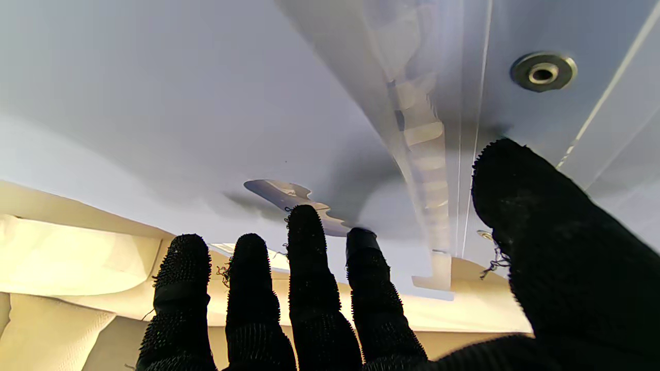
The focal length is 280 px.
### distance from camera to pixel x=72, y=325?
Estimated at 18.6 in.

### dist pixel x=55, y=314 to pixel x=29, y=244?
Roughly 5.6 in in a straight line.

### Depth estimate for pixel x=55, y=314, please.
The depth is 19.1 in.

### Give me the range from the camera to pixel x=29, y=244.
Pixel x=29, y=244 sits about 20.2 in away.

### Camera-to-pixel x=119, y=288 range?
Looks like 19.0 in.

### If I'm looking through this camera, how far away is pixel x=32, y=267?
Roughly 19.7 in.

